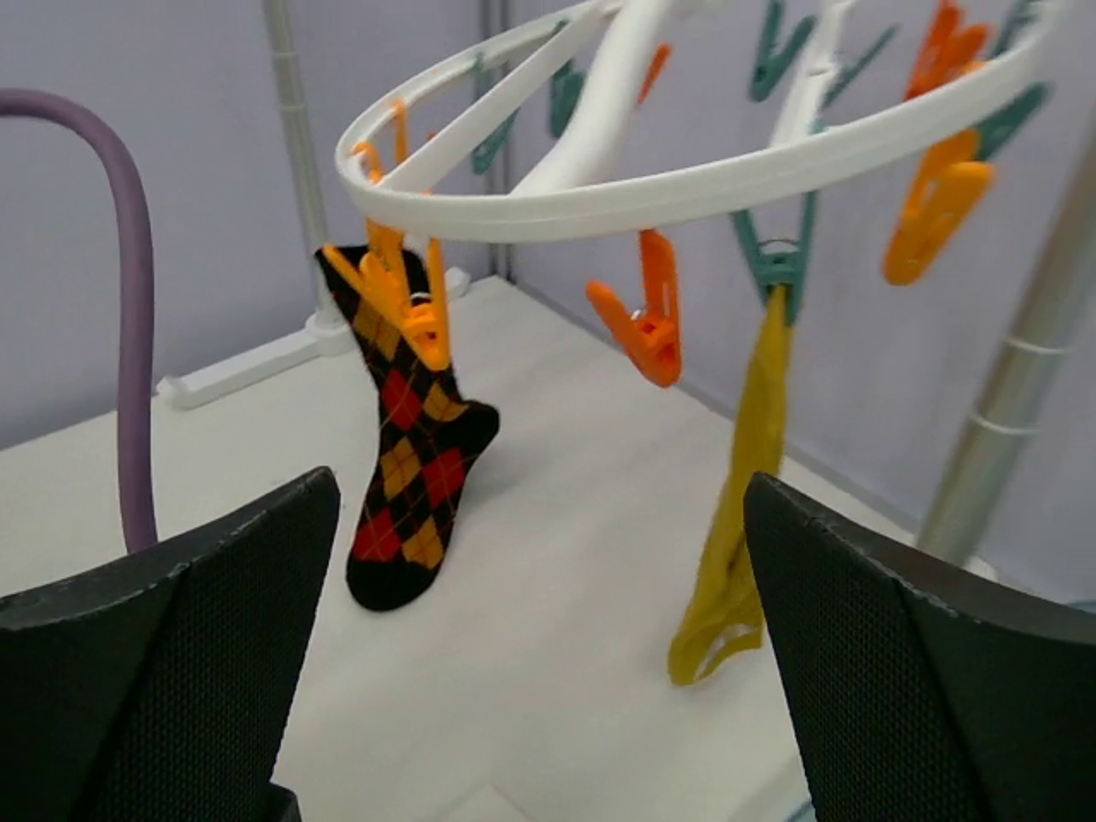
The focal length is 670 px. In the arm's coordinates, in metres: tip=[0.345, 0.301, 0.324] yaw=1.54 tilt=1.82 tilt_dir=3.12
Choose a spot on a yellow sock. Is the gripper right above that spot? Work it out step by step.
Yellow sock: at (725, 620)
Spot straight below the gripper: below the picture
Gap right in the picture ≈ 0.106 m
Gap up in the picture ≈ 0.126 m
Picture right, in the arm's axes = (cos(yaw), sin(yaw)) = (cos(1.54), sin(1.54)) = (0.031, 1.000)
Picture up, in the arm's axes = (-sin(yaw), cos(yaw)) = (-1.000, 0.031)
Move = gap right × picture right + gap up × picture up = 0.106 × (0.031, 1.000) + 0.126 × (-1.000, 0.031) = (-0.123, 0.110) m
New position = tip + move = (0.345, 0.301) + (-0.123, 0.110) = (0.222, 0.411) m
Length of the move = √((-0.123)² + 0.110²) = 0.165 m
Lined up (within 0.02 m)? 0.165 ≥ 0.02, so no
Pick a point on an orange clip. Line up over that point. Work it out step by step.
Orange clip: at (949, 187)
Spot straight below the gripper: below the picture
Gap right in the picture ≈ 0.134 m
Gap up in the picture ≈ 0.111 m
Picture right, in the arm's axes = (cos(yaw), sin(yaw)) = (cos(1.54), sin(1.54)) = (0.031, 1.000)
Picture up, in the arm's axes = (-sin(yaw), cos(yaw)) = (-1.000, 0.031)
Move = gap right × picture right + gap up × picture up = 0.134 × (0.031, 1.000) + 0.111 × (-1.000, 0.031) = (-0.107, 0.137) m
New position = tip + move = (0.345, 0.301) + (-0.107, 0.137) = (0.238, 0.438) m
Length of the move = √((-0.107)² + 0.137²) = 0.174 m
Lined up to begin with (within 0.02 m)? 0.174 ≥ 0.02, so no
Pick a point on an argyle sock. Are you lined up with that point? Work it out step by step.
Argyle sock: at (435, 432)
Spot straight below the gripper: below the picture
Gap right in the picture ≈ -0.075 m
Gap up in the picture ≈ 0.272 m
Picture right, in the arm's axes = (cos(yaw), sin(yaw)) = (cos(1.54), sin(1.54)) = (0.031, 1.000)
Picture up, in the arm's axes = (-sin(yaw), cos(yaw)) = (-1.000, 0.031)
Move = gap right × picture right + gap up × picture up = -0.075 × (0.031, 1.000) + 0.272 × (-1.000, 0.031) = (-0.274, -0.067) m
New position = tip + move = (0.345, 0.301) + (-0.274, -0.067) = (0.071, 0.234) m
Length of the move = √((-0.274)² + (-0.067)²) = 0.282 m
Lined up (within 0.02 m)? 0.282 ≥ 0.02, so no
